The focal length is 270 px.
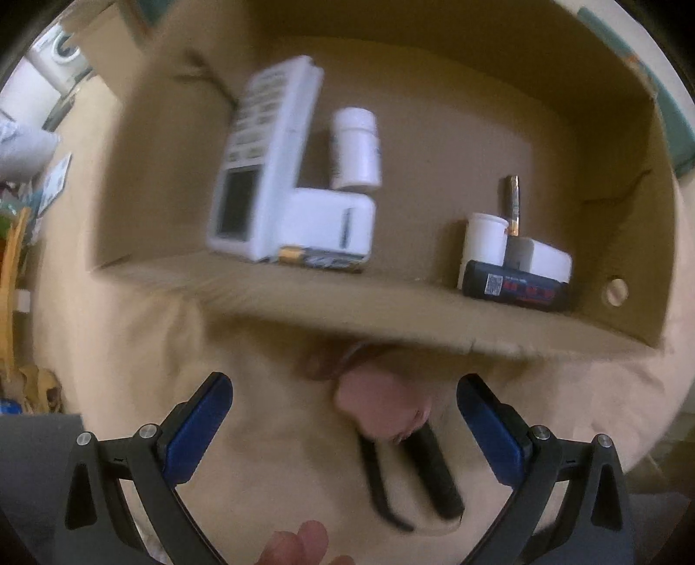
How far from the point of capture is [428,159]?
14.7 centimetres

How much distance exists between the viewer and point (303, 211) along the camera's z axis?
0.135 m

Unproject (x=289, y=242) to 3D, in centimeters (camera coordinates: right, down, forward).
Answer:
(-2.9, -2.8, 13.8)

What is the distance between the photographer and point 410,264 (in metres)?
0.156

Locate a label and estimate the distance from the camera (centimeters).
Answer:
(515,289), 12.6 centimeters

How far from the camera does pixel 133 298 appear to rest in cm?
14.1

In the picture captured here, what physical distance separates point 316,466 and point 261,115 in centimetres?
20.3

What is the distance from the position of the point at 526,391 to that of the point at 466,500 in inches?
3.57

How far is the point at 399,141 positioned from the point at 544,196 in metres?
0.118

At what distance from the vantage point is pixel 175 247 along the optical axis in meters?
0.109

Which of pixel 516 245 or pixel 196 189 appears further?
pixel 516 245

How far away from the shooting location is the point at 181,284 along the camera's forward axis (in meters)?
0.065

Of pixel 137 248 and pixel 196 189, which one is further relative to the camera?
pixel 196 189

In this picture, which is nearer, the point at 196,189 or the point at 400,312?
the point at 400,312

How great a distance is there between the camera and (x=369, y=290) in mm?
106

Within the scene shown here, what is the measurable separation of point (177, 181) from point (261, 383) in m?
0.115

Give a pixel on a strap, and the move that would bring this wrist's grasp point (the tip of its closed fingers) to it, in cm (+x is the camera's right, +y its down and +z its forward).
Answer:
[430,474], offset (5.3, 7.4, 0.0)

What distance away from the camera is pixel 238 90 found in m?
0.119

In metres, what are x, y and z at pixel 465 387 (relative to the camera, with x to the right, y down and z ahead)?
(0.049, 0.037, 0.096)
